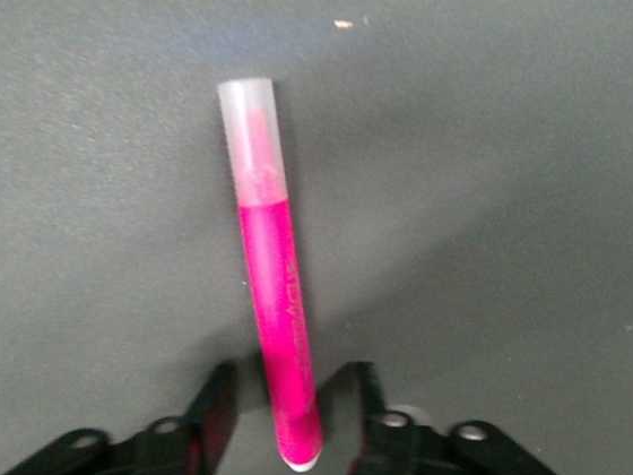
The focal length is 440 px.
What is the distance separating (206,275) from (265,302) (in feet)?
0.08

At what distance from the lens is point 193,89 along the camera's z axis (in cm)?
13.5

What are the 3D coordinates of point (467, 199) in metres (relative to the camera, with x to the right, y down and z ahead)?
(0.052, -0.013, 0.150)

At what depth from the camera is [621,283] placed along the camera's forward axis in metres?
0.16

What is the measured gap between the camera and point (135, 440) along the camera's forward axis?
118 millimetres

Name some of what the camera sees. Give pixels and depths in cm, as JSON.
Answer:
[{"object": "pink marker", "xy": [269, 264], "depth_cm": 14.0}]

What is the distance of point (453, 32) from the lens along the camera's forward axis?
0.14 m

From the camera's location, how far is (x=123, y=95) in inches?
5.27

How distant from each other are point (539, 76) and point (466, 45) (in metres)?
0.03

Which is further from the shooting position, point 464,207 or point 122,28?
point 464,207

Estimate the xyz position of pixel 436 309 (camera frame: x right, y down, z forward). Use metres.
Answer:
(0.044, 0.026, 0.159)

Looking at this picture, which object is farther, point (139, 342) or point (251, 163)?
point (139, 342)

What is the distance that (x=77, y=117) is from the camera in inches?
5.29

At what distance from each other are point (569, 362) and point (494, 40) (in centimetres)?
12.4

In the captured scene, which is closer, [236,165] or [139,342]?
[236,165]

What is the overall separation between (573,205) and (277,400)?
12.5cm

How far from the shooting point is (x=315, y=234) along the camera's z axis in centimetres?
14.9

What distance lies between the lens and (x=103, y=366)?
15.6 cm
